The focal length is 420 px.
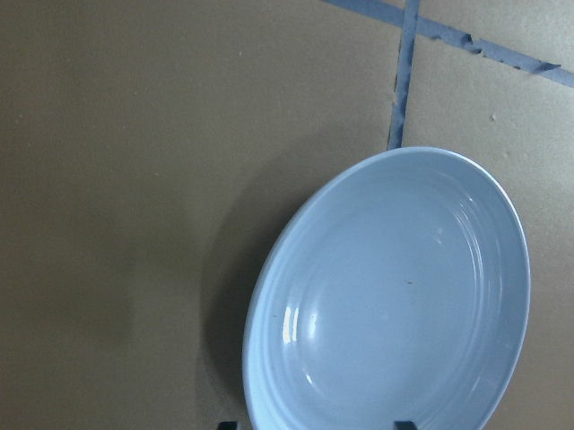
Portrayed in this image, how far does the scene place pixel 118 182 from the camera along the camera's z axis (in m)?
0.179

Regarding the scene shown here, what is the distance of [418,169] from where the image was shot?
0.759 ft

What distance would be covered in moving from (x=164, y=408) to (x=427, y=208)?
182 mm

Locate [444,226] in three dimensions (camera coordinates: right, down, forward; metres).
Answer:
(0.099, 0.005, 0.262)

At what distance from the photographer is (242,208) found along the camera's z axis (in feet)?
0.674

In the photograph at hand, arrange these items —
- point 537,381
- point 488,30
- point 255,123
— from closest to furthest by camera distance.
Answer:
1. point 255,123
2. point 488,30
3. point 537,381

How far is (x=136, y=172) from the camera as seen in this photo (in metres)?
0.182

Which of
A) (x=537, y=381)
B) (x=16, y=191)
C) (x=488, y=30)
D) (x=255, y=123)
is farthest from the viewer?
(x=537, y=381)

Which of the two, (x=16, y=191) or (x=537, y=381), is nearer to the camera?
(x=16, y=191)

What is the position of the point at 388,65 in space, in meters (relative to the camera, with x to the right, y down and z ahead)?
(0.057, -0.085, 0.235)

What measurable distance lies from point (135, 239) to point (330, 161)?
0.349 ft

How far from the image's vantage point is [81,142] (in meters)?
0.171

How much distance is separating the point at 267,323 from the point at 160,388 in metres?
0.059

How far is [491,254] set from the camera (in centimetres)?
27.8

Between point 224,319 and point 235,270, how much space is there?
0.082 ft

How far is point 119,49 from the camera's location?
0.173 metres

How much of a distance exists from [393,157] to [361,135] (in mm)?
29

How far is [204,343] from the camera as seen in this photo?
20.5 cm

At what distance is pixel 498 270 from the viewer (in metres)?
0.280

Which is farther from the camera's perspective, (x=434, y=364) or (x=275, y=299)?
(x=434, y=364)

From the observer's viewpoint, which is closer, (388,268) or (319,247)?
(319,247)

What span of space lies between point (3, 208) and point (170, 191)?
64 millimetres

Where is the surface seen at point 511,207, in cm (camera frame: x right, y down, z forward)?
(13.8, -0.6, 25.6)
